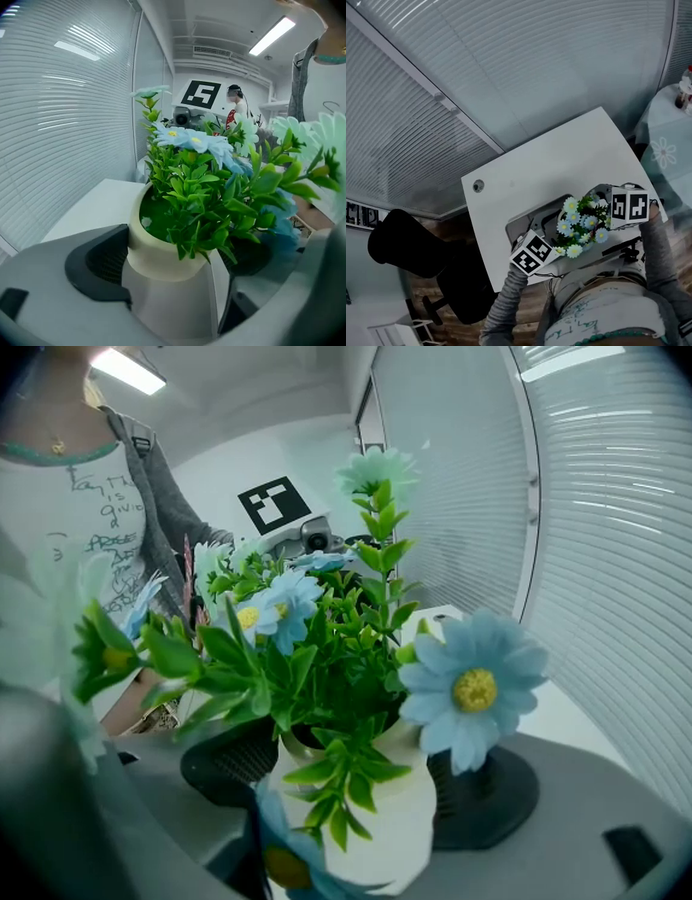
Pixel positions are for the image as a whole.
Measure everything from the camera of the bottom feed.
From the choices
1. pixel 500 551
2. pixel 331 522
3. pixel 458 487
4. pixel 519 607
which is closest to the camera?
pixel 519 607

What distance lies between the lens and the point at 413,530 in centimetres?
101.0

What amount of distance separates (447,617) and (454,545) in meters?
0.349

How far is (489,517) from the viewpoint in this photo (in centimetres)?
45.2

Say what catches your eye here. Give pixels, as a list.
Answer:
- pot (382, 833)

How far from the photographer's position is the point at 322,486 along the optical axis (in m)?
1.834

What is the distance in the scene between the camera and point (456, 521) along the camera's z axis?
0.620m

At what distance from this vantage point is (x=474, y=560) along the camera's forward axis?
580 mm

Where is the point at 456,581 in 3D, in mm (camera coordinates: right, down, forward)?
(487, -189, 724)

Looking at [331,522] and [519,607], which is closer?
[519,607]

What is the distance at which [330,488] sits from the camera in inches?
73.13

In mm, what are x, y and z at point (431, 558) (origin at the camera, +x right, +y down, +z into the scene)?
(455, -348, 884)

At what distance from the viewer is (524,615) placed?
395 millimetres

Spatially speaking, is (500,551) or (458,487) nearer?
(500,551)

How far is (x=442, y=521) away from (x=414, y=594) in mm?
579

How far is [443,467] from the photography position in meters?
0.566

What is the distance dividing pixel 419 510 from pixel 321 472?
158.9cm

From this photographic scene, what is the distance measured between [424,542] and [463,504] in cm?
38.5
